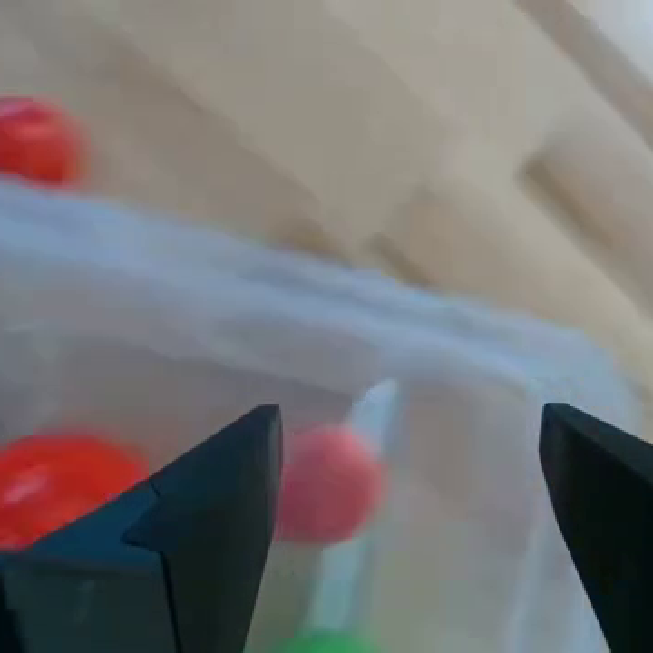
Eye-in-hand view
Q1. How far away from the fingertips is the red tomato-like toy near (55, 472)?
A1. approx. 7.7 centimeters

Q2. How much reach is still needed along the approach axis to get level with the red ball near (15, 136)?
A2. approx. 4.5 centimeters

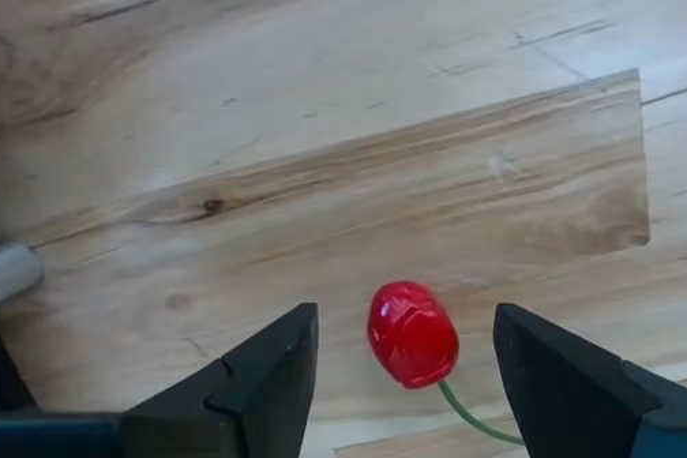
Q3. How far away from the fingertips is the red cherry?
A3. approx. 0.8 centimeters

Q4. How much reach is still needed along the approach axis to get level with the thin green stem?
A4. approx. 1.0 centimeters

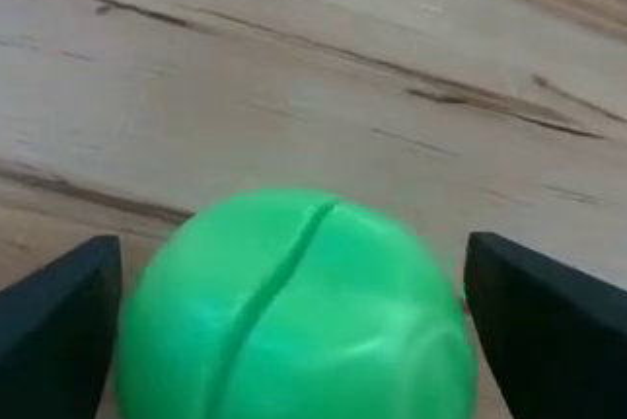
Q5. How far away from the fingertips is the green toy ball?
A5. approx. 2.9 centimeters

